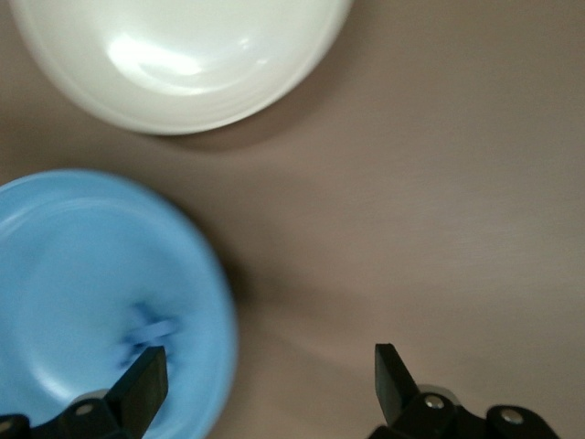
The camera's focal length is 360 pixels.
Question: If the fingertips moved straight toward the cream plate seen at (183, 55) and could travel 0.1 m, would they fall short of it?
Answer: yep

Question: Which horizontal direction in the frame leads the cream plate seen at (183, 55) to the blue plate seen at (83, 302)?
Answer: left

Question: In the frame, which way do you look from the cream plate seen at (183, 55) to find the blue plate seen at (83, 302): down or up?
Answer: down

Question: Is 0.11 m of forward travel enough to carry the fingertips beyond the point where they line up with the blue plate seen at (83, 302)?
Answer: yep

